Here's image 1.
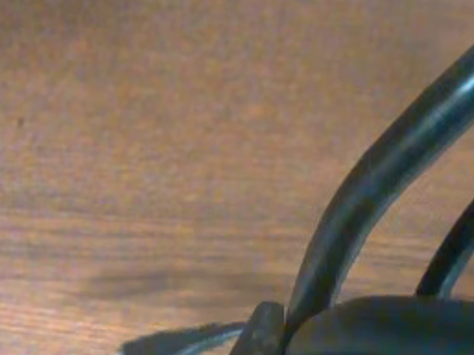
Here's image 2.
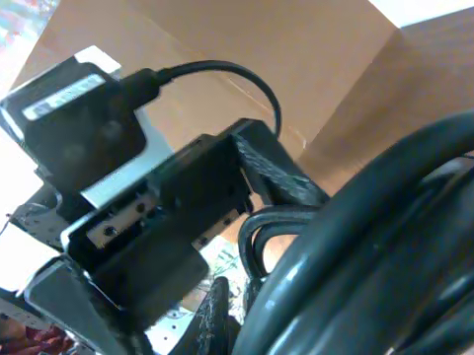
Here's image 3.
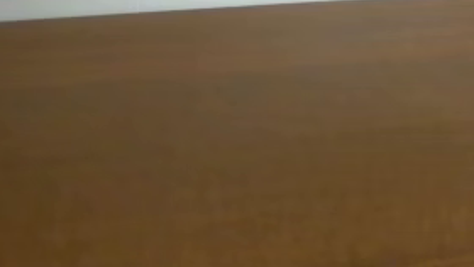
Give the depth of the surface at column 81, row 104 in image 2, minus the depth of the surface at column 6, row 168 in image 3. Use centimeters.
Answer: -26.1 cm.
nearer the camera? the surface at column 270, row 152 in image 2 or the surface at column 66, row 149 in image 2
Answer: The surface at column 66, row 149 in image 2.
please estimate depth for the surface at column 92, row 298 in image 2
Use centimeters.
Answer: 13.2 cm.
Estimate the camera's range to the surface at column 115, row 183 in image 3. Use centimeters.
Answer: 37.6 cm.
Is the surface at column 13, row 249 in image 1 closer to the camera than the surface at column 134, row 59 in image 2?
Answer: Yes.
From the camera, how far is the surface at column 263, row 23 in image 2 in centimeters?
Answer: 86.0 cm.
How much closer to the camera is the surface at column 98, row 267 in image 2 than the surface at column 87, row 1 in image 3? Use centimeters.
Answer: 42.8 cm.
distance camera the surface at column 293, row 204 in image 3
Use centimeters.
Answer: 35.9 cm.
